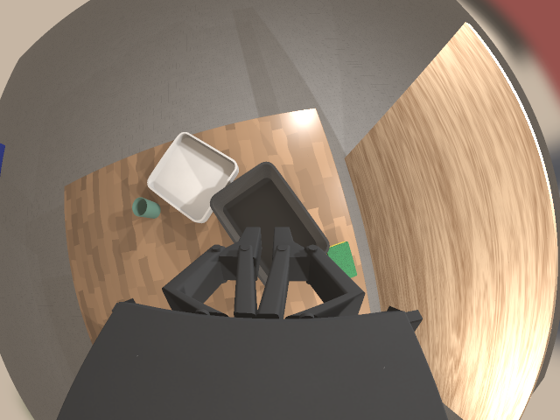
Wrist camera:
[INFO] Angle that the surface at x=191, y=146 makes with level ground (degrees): 1
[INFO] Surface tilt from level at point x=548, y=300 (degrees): 90
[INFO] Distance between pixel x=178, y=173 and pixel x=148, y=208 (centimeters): 13
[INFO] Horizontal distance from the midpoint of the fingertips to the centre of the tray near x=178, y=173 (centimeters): 25
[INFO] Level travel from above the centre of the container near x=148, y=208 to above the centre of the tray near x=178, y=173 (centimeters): 14
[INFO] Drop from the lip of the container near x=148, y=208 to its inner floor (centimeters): 7
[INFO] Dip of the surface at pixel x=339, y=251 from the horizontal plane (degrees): 0
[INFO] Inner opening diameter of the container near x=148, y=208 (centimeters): 4
